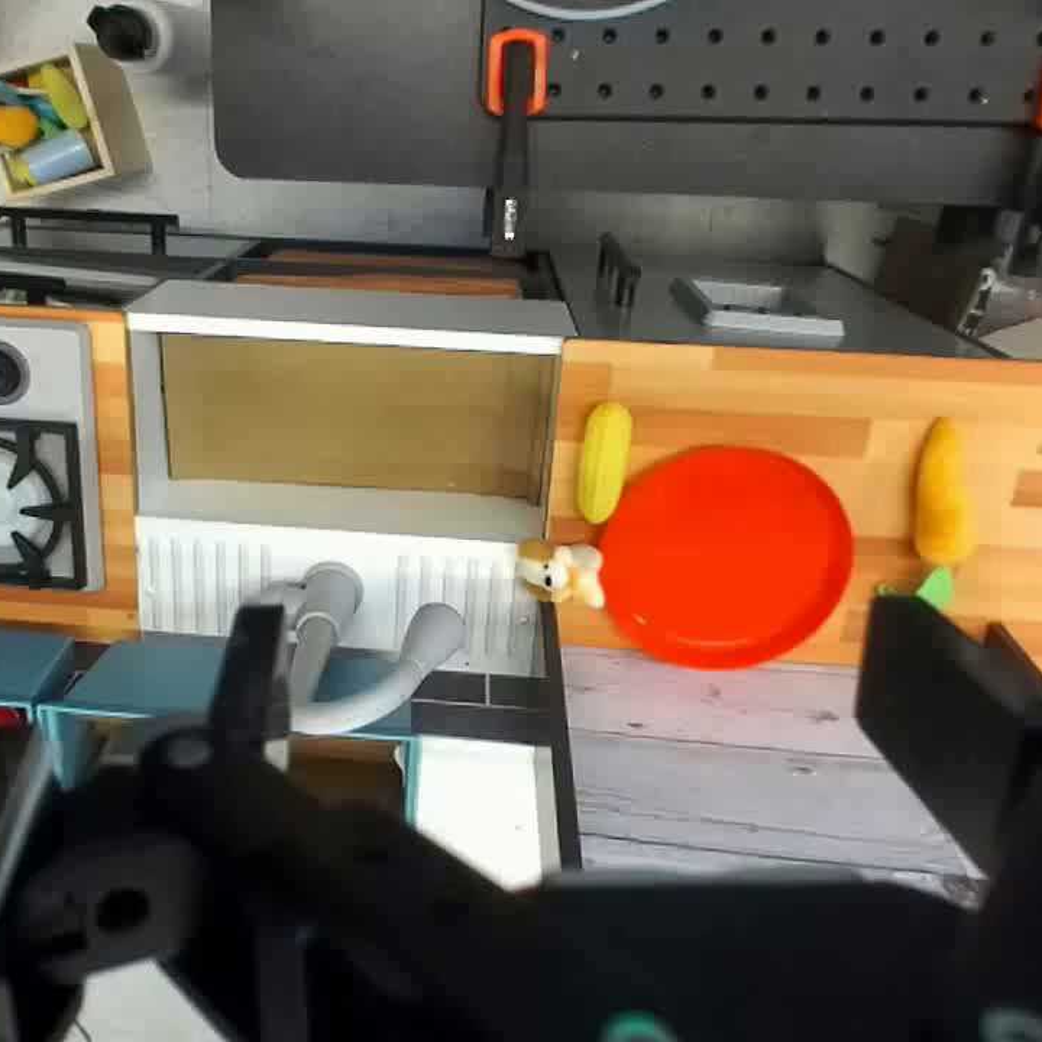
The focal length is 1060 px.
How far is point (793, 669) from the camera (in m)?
0.805
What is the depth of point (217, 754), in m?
0.113
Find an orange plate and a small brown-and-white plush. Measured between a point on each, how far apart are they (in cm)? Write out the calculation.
Orange plate: at (730, 547), depth ~ 79.0 cm
Small brown-and-white plush: at (556, 569), depth ~ 80.0 cm
Offset in the image plane ~ 12.9 cm
Depth offset = 80.0 - 79.0 = 1.0 cm
Straight-line distance = sqrt(offset in the image plane**2 + depth offset**2) = sqrt(12.9**2 + 1.0**2) = 12.9 cm
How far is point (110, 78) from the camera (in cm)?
133.3
